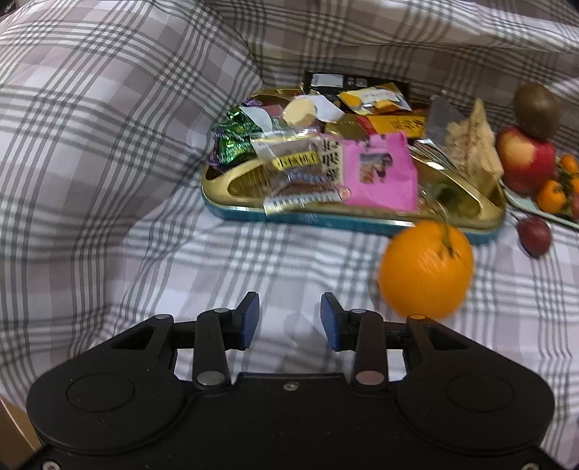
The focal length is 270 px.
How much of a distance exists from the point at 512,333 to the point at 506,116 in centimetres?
27.7

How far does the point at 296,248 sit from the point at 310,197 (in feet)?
0.14

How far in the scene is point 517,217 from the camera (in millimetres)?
212

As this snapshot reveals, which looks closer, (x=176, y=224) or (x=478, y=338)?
(x=478, y=338)

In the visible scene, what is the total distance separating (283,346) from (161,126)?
0.23 metres

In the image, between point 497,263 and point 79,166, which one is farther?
point 497,263

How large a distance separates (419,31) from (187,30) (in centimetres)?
25.3

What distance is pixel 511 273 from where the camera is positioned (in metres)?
0.18

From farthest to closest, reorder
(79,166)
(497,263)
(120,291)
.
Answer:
(120,291)
(497,263)
(79,166)

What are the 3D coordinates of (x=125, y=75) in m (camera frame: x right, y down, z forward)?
(-0.153, -0.148, 0.180)

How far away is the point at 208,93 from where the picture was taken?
0.28 metres

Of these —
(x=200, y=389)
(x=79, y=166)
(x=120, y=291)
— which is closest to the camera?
(x=200, y=389)

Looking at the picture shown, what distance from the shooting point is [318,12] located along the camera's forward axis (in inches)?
8.45

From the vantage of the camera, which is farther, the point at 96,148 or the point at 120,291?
the point at 120,291

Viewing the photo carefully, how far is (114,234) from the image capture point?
0.22 m

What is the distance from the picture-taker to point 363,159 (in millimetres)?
215

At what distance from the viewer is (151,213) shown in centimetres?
25.5

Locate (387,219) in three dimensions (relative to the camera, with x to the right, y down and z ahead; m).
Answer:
(0.076, -0.013, 0.207)

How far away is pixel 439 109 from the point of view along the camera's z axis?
243 millimetres

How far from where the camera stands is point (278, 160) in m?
0.21

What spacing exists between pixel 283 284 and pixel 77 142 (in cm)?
20.7

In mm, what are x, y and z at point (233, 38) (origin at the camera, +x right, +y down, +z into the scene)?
(-75, -251, 271)

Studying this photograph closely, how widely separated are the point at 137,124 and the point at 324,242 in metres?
0.20
